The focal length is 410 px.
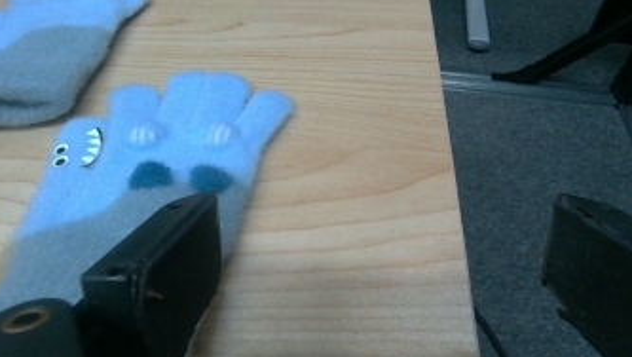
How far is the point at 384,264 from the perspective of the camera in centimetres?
13.2

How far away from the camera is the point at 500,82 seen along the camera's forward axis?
1.09m

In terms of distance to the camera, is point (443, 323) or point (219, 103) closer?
point (443, 323)

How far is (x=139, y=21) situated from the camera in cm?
24.2

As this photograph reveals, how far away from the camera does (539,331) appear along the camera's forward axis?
2.115 ft

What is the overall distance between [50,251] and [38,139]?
7.2 centimetres

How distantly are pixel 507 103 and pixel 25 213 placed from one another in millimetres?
1078

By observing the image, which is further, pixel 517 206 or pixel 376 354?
pixel 517 206

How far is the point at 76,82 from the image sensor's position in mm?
181

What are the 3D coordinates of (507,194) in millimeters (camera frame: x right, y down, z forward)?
(399, 34, 833)

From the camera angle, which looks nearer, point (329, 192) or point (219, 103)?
point (329, 192)

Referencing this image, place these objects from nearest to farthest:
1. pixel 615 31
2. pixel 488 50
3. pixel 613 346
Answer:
pixel 613 346, pixel 615 31, pixel 488 50

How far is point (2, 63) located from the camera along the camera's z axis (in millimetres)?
190

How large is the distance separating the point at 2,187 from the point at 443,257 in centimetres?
16.1

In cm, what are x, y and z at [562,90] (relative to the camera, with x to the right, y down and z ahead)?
(65.7, -23.5, 106.5)

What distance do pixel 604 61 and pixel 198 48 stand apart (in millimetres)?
1318

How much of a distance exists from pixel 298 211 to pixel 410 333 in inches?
2.22

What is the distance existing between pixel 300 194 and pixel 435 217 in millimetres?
49

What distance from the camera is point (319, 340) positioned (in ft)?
0.38

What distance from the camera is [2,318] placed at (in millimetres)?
61

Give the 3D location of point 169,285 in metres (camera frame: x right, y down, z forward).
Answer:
(-0.026, 0.019, 0.074)

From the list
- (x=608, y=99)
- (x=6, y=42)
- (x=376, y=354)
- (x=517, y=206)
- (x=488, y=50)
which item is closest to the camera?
(x=376, y=354)

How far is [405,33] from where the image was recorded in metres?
0.23
